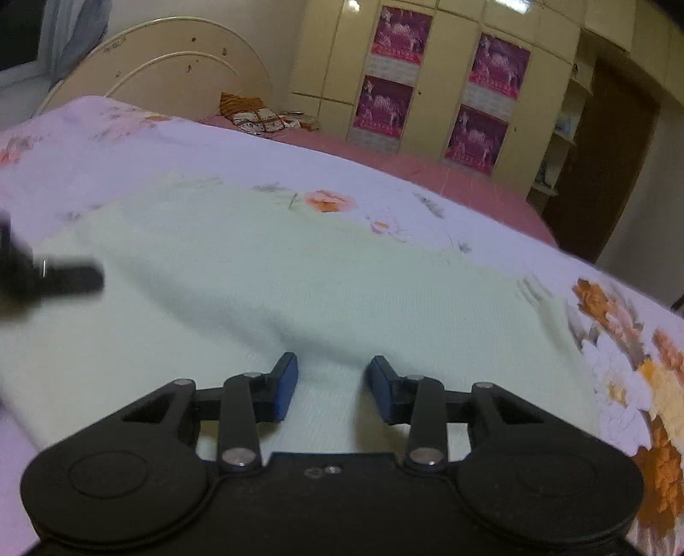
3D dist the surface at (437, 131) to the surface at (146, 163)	228 cm
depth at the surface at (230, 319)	16 cm
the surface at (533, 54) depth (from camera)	147 cm
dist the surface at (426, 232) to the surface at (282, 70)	240 cm
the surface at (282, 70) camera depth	200 cm
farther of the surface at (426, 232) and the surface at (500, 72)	The surface at (500, 72)
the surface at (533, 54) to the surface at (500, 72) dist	32 cm
